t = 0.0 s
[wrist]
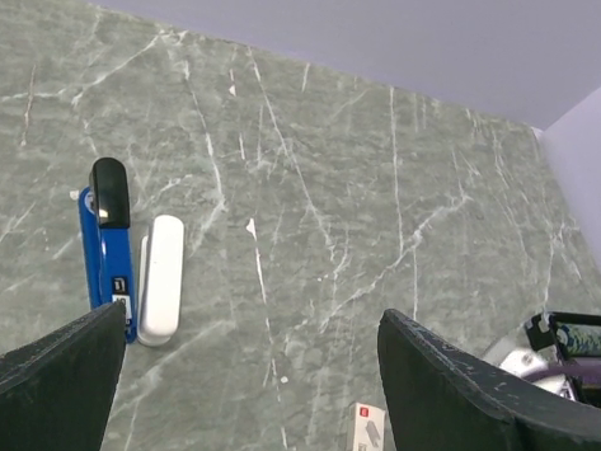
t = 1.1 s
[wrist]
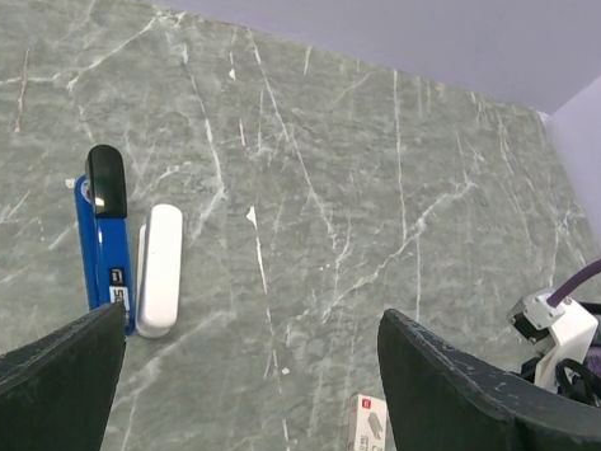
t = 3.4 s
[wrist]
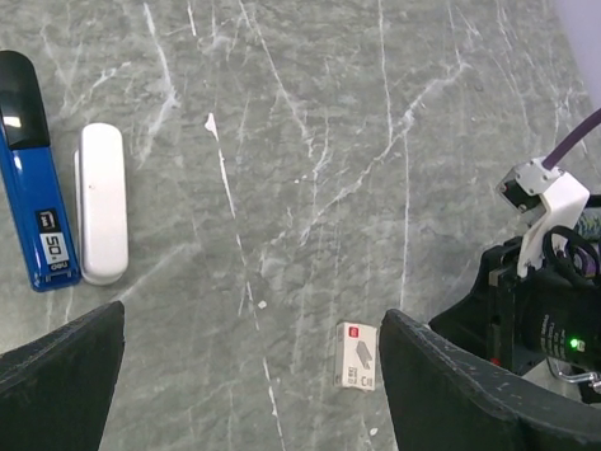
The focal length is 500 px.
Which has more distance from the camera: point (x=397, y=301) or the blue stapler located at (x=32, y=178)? point (x=397, y=301)
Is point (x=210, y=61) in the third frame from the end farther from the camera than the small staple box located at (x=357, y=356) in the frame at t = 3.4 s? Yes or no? yes
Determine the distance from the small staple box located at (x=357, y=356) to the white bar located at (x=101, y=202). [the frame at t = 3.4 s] around 23.2 cm
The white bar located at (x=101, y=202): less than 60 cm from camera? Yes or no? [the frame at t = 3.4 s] yes
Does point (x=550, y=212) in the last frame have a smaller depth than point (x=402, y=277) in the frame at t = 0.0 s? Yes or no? yes
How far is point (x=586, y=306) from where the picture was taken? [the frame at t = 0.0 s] around 74.1 cm
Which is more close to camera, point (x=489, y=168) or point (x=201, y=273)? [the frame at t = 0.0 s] point (x=201, y=273)
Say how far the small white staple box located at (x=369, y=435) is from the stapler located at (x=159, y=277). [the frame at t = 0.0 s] around 23.5 cm
